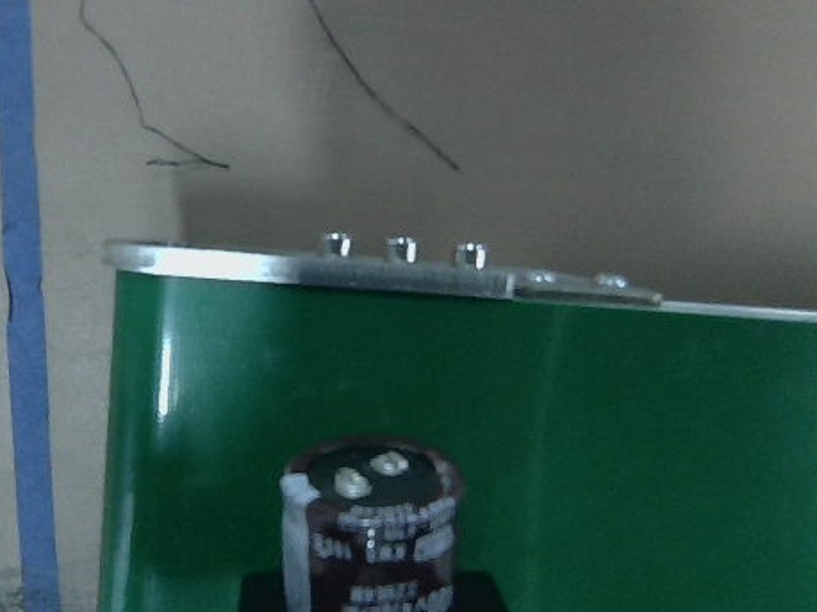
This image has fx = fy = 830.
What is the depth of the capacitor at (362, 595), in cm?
13.8
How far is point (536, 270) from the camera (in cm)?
24.2
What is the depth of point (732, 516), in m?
0.185
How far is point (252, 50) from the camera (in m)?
0.229
